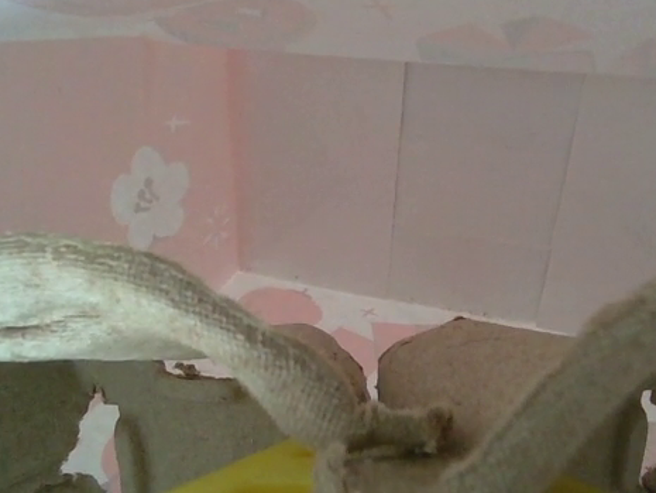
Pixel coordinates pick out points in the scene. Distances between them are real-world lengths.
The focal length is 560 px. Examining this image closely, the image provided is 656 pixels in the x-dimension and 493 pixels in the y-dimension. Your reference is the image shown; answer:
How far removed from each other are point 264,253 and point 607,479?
226 millimetres

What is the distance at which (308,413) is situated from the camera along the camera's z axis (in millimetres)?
62

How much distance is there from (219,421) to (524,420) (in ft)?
0.189

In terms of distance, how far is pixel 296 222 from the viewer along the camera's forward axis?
0.921 feet

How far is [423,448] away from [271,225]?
22.9cm

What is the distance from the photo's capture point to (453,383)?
8.0cm

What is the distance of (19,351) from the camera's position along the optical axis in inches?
3.04

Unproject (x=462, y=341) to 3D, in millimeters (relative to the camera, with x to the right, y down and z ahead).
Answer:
(23, 16, 92)

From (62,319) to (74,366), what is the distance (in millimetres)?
35

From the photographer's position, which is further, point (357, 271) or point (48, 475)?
point (357, 271)

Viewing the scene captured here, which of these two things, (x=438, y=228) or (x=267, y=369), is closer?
(x=267, y=369)

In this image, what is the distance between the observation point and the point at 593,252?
9.38 inches

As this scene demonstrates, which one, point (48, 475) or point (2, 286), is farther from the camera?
point (48, 475)

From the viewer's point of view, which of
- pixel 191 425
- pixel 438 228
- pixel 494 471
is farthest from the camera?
pixel 438 228

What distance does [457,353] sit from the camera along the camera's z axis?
88 millimetres

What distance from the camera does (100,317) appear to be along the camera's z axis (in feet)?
0.233

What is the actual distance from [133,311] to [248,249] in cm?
22.9

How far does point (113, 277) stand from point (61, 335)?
0.60 inches

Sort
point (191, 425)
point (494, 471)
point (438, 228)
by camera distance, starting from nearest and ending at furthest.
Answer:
point (494, 471) → point (191, 425) → point (438, 228)

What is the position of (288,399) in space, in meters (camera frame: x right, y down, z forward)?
(-0.004, 0.017, 0.062)

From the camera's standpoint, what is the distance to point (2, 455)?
9.7 cm

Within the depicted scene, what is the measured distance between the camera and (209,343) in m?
0.064

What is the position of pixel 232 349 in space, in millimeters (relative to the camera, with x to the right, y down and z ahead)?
(-11, 11, 63)
